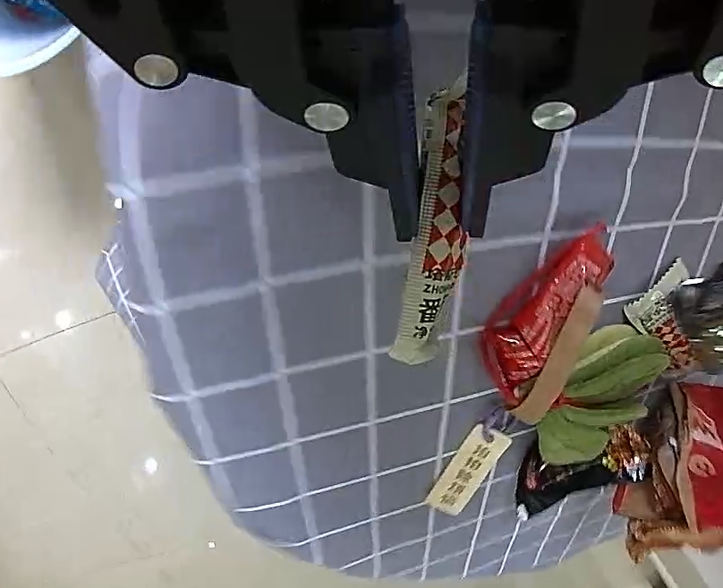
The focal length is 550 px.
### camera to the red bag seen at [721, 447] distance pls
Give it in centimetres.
23.8 centimeters

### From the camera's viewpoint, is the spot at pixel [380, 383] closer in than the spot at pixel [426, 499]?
Yes

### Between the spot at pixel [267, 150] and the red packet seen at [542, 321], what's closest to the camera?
The spot at pixel [267, 150]

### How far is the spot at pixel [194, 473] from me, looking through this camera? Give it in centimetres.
122.5 centimeters

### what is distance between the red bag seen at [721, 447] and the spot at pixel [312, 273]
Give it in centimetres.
22.9 centimeters

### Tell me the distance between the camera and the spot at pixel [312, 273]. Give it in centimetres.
17.3 centimeters

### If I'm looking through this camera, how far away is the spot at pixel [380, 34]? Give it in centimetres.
6.5 centimeters

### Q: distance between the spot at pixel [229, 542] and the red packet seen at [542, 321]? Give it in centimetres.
147.9 centimeters

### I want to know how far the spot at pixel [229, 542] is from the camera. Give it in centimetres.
142.9 centimeters

